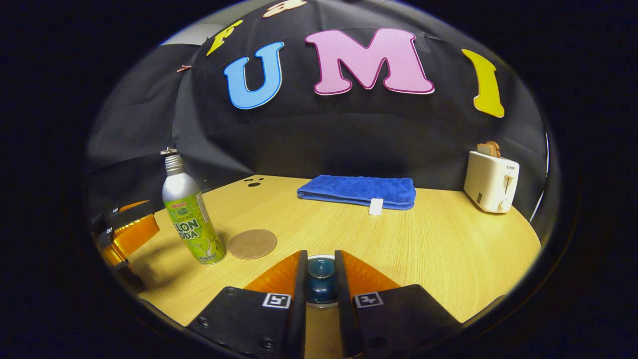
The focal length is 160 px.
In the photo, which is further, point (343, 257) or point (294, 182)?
point (294, 182)

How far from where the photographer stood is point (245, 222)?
35.1 cm

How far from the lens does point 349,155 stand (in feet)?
1.763

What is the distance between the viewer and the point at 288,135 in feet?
1.890

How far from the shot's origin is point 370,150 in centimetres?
49.8

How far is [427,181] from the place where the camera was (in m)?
0.464

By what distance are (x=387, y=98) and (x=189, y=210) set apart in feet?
1.808

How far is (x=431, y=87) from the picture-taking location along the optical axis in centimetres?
29.2

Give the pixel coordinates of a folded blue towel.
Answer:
[359, 190]

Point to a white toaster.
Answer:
(491, 182)

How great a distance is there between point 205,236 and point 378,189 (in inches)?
17.85

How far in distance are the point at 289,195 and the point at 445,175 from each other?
54.9 centimetres

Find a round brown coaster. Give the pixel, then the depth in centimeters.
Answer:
[252, 244], 25.8 centimeters

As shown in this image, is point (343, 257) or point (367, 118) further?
point (367, 118)

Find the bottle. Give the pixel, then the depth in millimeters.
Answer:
[192, 219], 169 millimeters

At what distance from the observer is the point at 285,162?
0.659m

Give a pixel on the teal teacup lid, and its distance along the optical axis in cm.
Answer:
(320,276), 10.1 cm

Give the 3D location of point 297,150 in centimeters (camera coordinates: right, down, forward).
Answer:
(-8.7, -14.8, 60.2)

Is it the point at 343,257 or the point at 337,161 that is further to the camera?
the point at 337,161

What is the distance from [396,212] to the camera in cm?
35.6

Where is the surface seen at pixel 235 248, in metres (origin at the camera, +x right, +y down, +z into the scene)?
(-0.157, 0.136, 0.242)

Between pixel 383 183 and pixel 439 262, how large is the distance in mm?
354
